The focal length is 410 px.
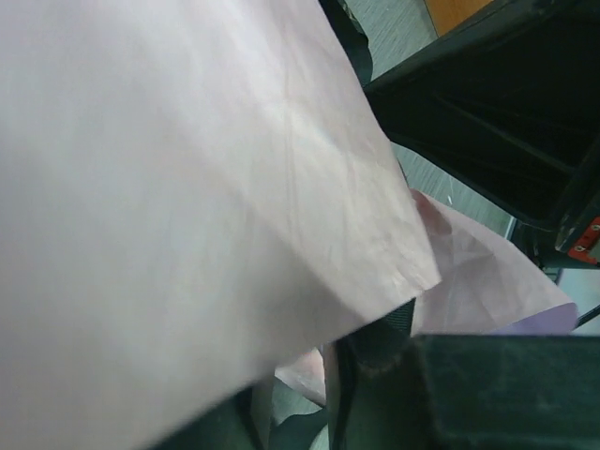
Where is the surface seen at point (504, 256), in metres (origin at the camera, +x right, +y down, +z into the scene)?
(0.103, 0.016, 0.202)

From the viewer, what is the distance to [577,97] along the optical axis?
0.10 metres

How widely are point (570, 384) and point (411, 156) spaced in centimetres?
28.5

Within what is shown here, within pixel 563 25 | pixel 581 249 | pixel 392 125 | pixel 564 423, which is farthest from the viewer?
pixel 392 125

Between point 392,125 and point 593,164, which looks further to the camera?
point 392,125

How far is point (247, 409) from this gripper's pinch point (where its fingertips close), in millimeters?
86

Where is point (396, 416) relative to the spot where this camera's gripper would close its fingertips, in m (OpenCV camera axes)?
(0.010, -0.001, -0.111)

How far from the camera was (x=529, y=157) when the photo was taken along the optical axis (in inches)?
4.40

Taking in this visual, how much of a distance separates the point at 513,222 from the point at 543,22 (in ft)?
1.23

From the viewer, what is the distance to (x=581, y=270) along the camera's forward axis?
0.55 m

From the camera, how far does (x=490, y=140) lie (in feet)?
0.38

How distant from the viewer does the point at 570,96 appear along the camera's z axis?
9.7cm

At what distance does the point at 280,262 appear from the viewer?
0.09 metres

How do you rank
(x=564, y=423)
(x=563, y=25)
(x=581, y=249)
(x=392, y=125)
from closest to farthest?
(x=564, y=423) < (x=563, y=25) < (x=581, y=249) < (x=392, y=125)

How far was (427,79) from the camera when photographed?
0.12 metres

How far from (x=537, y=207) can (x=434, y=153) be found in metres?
0.04

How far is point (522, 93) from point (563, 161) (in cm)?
2.0

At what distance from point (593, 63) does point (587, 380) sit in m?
0.09

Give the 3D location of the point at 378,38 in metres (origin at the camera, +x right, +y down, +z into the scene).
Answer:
(0.054, -0.129, 0.281)

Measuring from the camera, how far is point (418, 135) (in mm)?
130

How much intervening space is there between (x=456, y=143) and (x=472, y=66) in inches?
1.02

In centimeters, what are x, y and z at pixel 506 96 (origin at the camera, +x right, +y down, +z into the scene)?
(5.4, -3.4, 10.5)

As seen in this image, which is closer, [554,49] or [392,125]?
[554,49]

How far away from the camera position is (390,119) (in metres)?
0.13

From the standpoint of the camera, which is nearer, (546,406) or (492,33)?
(546,406)
